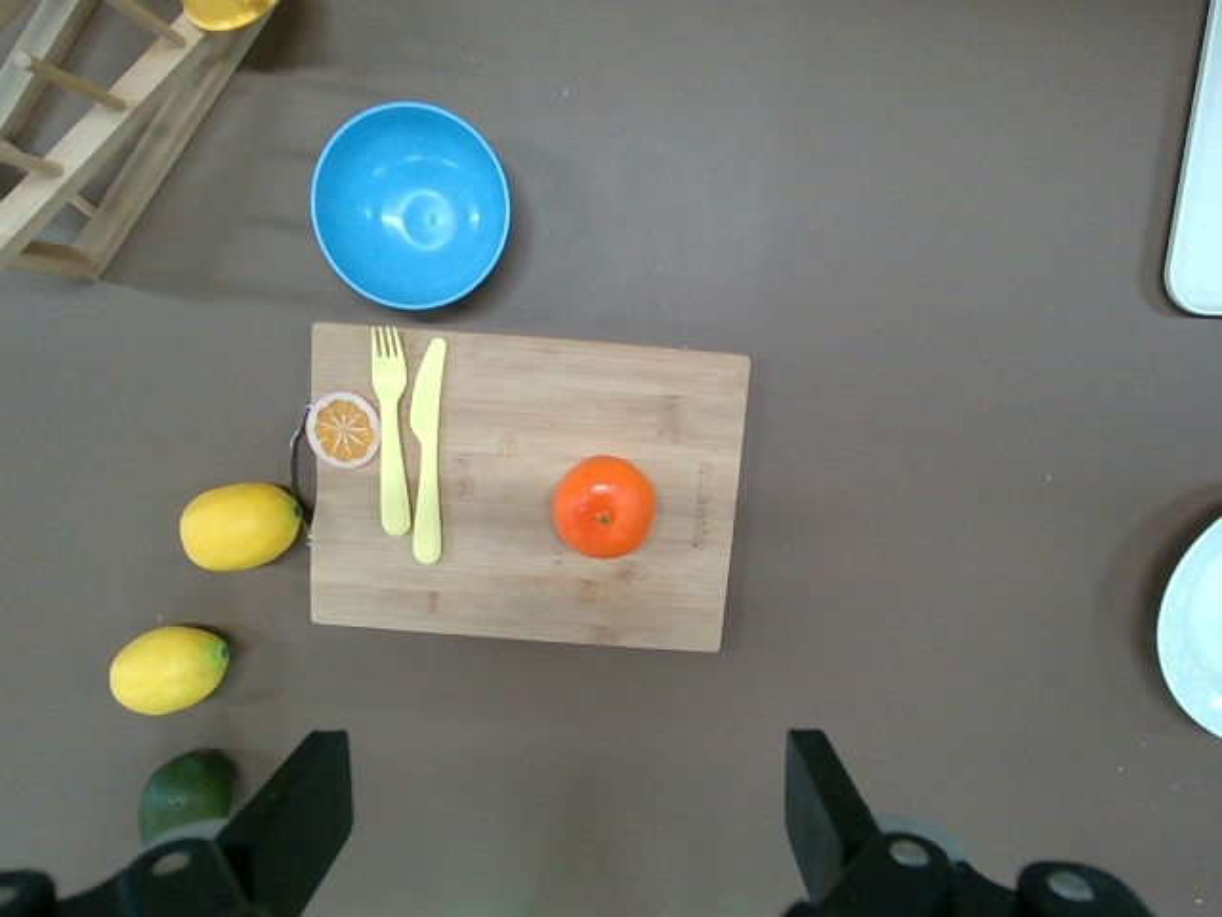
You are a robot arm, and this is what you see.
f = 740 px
Poking the white plate at (1190, 616) so it moves toward the image's vertical centre line: left or right side?
=> Right
If the hand sits mid-frame, which side of it, right or left, has less room to spare because of the white plate at (1190, 616)?
=> Right
